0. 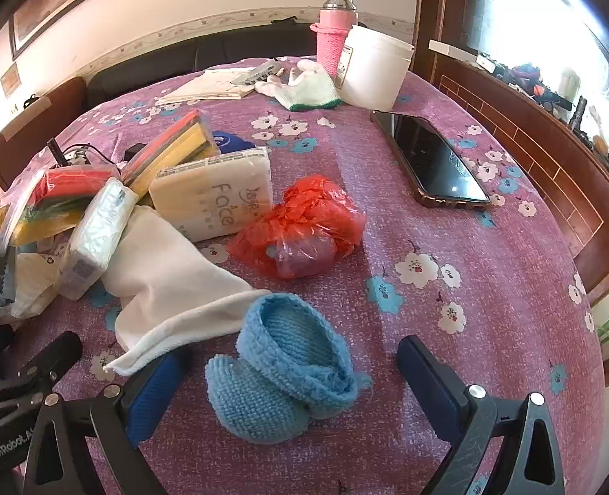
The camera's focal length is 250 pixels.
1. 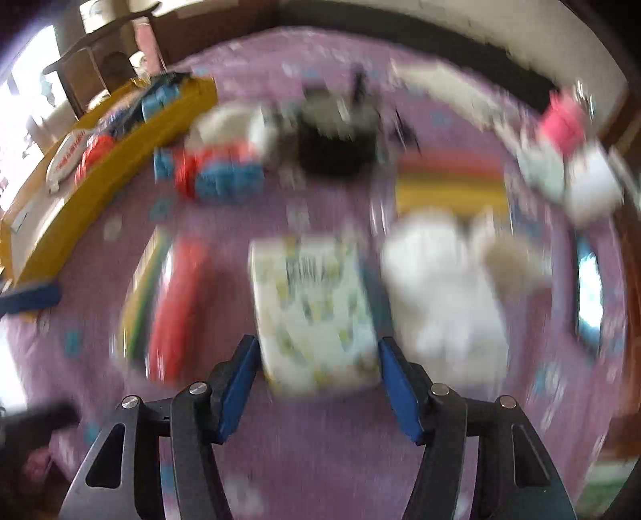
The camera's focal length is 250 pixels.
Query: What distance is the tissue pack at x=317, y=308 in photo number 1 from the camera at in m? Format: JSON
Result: {"estimate_m": 0.105}
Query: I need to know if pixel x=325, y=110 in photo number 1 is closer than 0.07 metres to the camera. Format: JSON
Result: {"estimate": false}
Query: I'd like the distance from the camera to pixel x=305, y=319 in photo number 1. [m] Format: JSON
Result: {"estimate_m": 0.103}
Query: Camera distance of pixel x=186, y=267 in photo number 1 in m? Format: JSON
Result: {"estimate_m": 0.122}
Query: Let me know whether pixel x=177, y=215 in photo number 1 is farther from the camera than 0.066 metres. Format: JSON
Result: {"estimate": true}
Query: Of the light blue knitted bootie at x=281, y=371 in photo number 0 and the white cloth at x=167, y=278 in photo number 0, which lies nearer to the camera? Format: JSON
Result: {"estimate": "light blue knitted bootie"}
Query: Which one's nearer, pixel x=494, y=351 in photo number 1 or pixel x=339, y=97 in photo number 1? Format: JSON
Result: {"estimate": "pixel x=494, y=351 in photo number 1"}
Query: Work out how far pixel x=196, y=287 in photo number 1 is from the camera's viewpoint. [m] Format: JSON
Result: {"estimate_m": 0.124}
